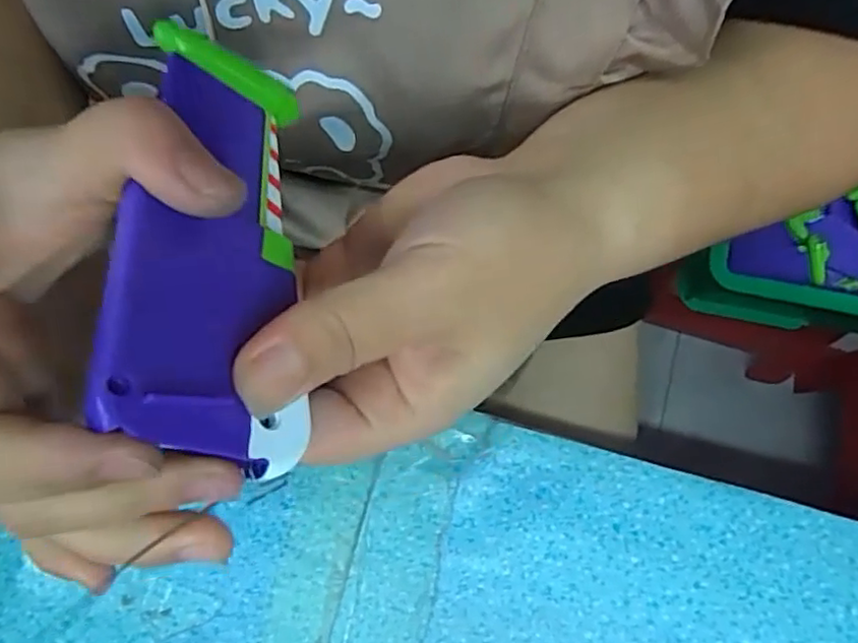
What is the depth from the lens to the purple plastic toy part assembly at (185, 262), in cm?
16.2
